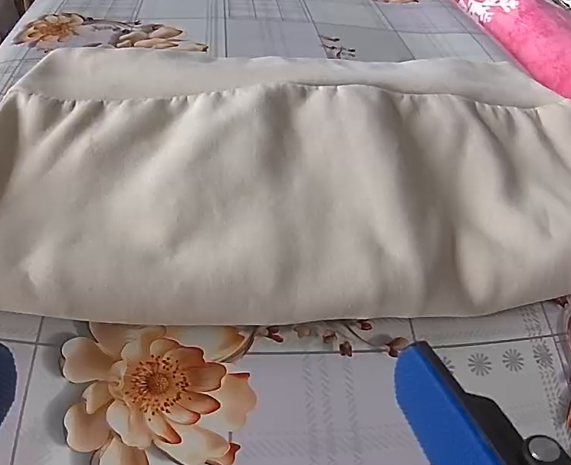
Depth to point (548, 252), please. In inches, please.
about 10.4 in

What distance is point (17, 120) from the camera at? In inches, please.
about 11.2 in

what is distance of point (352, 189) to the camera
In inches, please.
about 10.4 in

